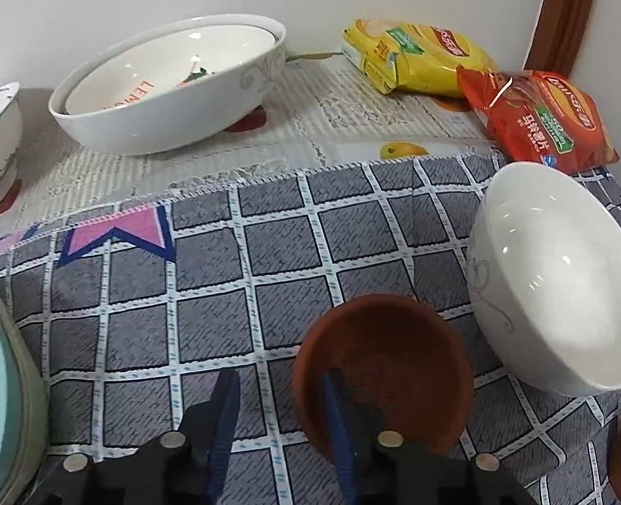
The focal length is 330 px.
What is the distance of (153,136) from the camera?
18.4cm

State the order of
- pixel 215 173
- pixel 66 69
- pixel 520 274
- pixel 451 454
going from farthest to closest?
pixel 66 69, pixel 215 173, pixel 520 274, pixel 451 454

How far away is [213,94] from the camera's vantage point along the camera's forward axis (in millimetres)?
175

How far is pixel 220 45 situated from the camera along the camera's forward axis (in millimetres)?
269

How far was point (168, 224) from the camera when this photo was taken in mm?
182

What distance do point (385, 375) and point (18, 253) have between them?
243 mm

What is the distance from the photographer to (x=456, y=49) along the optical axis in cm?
27.6

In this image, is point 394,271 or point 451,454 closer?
point 451,454

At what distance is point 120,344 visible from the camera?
143mm

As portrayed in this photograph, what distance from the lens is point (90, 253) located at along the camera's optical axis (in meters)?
0.169

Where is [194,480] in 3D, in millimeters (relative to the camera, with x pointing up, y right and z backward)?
(-52, -26, -59)

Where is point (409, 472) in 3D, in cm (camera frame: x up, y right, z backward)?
(-4.9, 2.4, -6.1)

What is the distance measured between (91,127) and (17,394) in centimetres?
15.9

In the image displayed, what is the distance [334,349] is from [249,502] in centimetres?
7.5

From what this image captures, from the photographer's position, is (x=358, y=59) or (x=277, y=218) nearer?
(x=277, y=218)

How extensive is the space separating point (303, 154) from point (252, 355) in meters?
0.133

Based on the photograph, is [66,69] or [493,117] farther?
[66,69]

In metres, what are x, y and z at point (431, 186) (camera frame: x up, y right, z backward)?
(0.044, 0.079, -0.203)

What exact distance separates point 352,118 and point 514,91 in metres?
0.140

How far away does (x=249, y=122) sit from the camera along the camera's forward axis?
25.1 centimetres

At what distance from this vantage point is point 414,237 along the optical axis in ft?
0.601

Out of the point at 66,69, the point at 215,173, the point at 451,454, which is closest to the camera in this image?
the point at 451,454

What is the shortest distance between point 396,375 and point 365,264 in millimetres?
63
